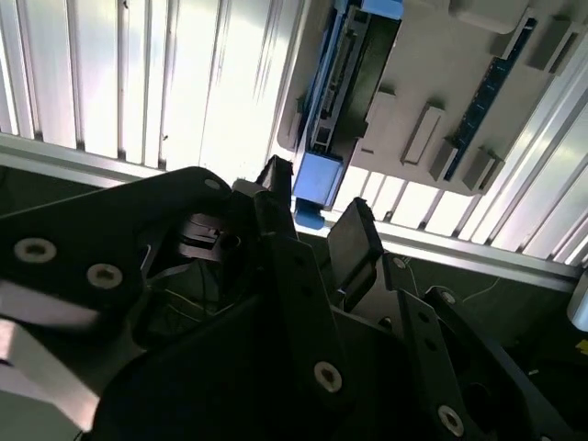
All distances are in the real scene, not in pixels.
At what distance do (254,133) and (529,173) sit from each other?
273mm

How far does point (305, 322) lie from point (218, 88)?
29.3 centimetres

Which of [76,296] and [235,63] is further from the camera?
[235,63]

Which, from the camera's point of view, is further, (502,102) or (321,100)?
(502,102)

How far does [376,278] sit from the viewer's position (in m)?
0.12

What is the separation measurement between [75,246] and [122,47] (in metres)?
0.30

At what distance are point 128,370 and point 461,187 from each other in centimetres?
36.1

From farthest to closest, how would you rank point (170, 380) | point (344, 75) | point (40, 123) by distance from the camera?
point (40, 123) > point (344, 75) > point (170, 380)

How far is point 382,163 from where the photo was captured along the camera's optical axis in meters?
0.35

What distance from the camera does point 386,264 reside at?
0.400ft

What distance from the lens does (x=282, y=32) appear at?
29.8 cm

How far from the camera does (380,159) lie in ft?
1.13

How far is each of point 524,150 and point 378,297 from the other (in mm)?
317

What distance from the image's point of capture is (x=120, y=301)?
2.54 inches

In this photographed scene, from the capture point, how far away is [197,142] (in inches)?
13.86

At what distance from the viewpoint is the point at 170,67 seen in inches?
12.41

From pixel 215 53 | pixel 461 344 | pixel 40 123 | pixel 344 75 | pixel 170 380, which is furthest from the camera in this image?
pixel 40 123

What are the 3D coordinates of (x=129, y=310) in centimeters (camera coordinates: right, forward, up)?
(-3.0, 6.7, -1.7)

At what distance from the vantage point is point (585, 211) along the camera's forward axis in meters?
0.38

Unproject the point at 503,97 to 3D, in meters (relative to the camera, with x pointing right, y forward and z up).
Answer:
(0.183, 0.312, 0.104)

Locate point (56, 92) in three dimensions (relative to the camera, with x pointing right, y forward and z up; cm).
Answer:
(-21.6, 32.9, 11.5)

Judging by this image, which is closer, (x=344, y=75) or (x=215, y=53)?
(x=344, y=75)

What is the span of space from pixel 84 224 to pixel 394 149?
1.000 feet
